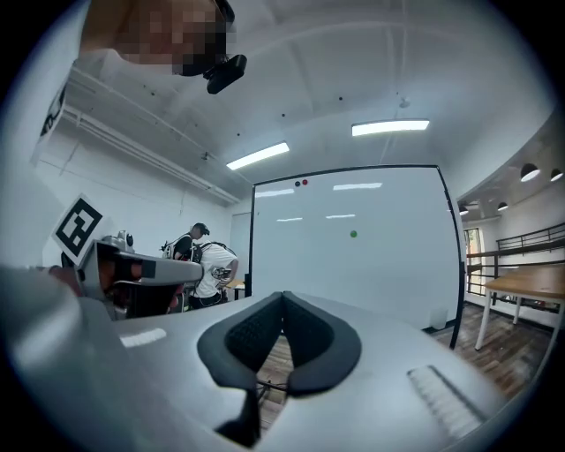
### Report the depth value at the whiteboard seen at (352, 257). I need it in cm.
Roughly 56.2 cm.

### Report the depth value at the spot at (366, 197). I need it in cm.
Roughly 59.4 cm.

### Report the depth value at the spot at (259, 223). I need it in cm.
Roughly 74.6 cm.

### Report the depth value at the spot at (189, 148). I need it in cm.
Roughly 206.9 cm.

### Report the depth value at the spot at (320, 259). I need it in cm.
Roughly 60.5 cm.

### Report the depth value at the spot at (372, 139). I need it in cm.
Roughly 217.4 cm.

